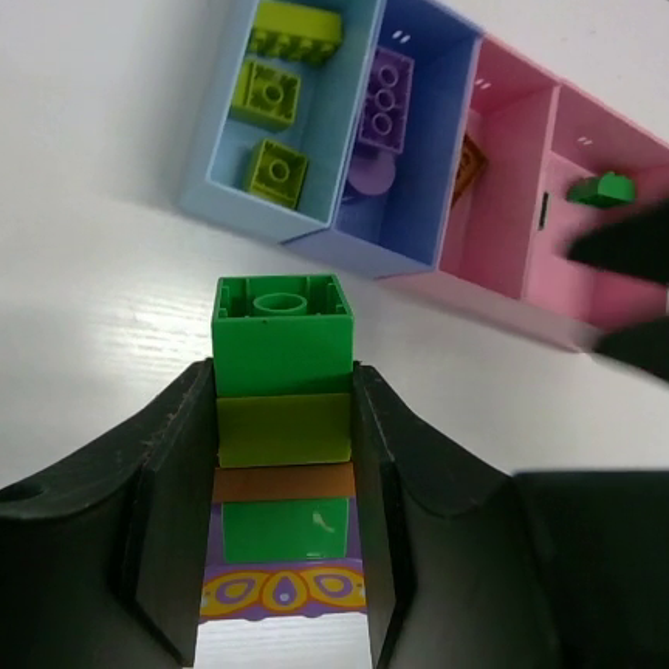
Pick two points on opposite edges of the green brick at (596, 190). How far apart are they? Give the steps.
True size ≈ 5.6 cm
Edges: (569, 190), (635, 190)
Size in the image = 635 − 569 = 66 px
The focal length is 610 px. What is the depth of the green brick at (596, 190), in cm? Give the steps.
Distance = focal length × true size / size in the image = 610 × 5.6 / 66 = 51.8 cm
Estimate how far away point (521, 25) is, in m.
0.515
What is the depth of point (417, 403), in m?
0.440
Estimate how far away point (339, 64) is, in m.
0.380
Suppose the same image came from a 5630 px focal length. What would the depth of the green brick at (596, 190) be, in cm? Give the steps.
Distance = focal length × true size / size in the image = 5630 × 5.6 / 66 = 477.7 cm
